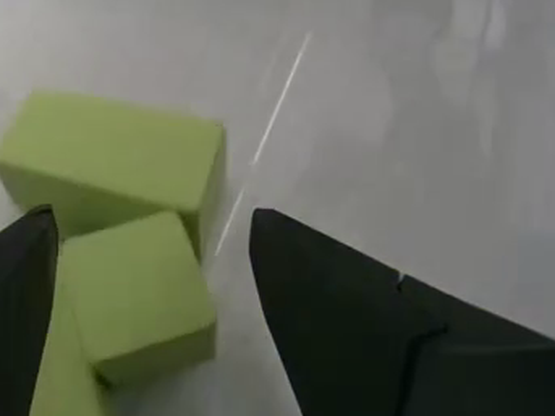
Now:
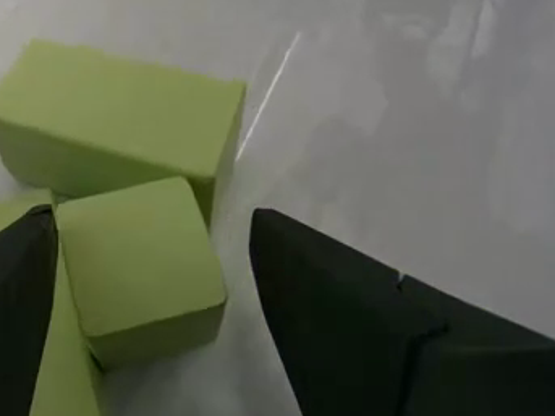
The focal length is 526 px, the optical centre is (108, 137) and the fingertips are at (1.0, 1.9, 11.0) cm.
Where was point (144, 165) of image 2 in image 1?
[138, 202]
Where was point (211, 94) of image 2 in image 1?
[193, 136]
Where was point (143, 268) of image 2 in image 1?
[139, 296]
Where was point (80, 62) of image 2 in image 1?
[77, 108]
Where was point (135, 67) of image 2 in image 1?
[126, 111]
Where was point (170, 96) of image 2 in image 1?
[159, 137]
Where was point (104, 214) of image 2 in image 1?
[104, 249]
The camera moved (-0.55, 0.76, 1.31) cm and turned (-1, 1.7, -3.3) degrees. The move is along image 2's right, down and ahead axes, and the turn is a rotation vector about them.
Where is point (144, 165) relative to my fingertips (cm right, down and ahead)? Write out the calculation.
In image 1: (138, 202)
Lens distortion: small
Corrected for the turn = (138, 202) rotated by (1, -1.7, 3.3) degrees = (119, 194)
Parallax in y = 194 - 165 = 29 px
Pixels from centre = 194 - 137 = 57 px
Depth = (focal length * move down - pixels from centre * move ahead) / parallax = (526 * 0.76 - 57 * 1.31) / 29 = (399.76 - 74.67) / 29 = 325.09 / 29 = 11.2 cm
Right of the camera = (x - centre x) * depth / focal length = (144 - 108) * 11.2 / 526 = 0.8 cm
Down from the camera = (y - centre y) * depth / focal length = (165 - 137) * 11.2 / 526 = 0.6 cm
Offset = (right, down, depth) - fingertips = (0.8, 0.6, 11.2) - (1.0, 1.9, 11.0) = (-0.2, -1.3, 0.2) cm
Is that point where the fingertips would close? maybe
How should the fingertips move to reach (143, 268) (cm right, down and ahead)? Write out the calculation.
In image 1: (139, 296)
Lens distortion: small
Corrected for the turn = (139, 296) rotated by (1, -1.7, 3.3) degrees = (114, 287)
Parallax in x = 114 - 143 = -29 px
Pixels from centre = 114 - 108 = 6 px
Depth = (focal length * move right - pixels from centre * move ahead) / parallax = (526 * (-0.55) - 6 * 1.31) / (-29) = (-289.3 - 7.86) / (-29) = -297.16 / (-29) = 10.2 cm
Right of the camera = (x - centre x) * depth / focal length = (143 - 108) * 10.2 / 526 = 0.7 cm
Down from the camera = (y - centre y) * depth / focal length = (268 - 137) * 10.2 / 526 = 2.5 cm
Offset = (right, down, depth) - fingertips = (0.7, 2.5, 10.2) - (1.0, 1.9, 11.0) = (-0.3, 0.6, -0.8) cm
Is that point where the fingertips would close? yes
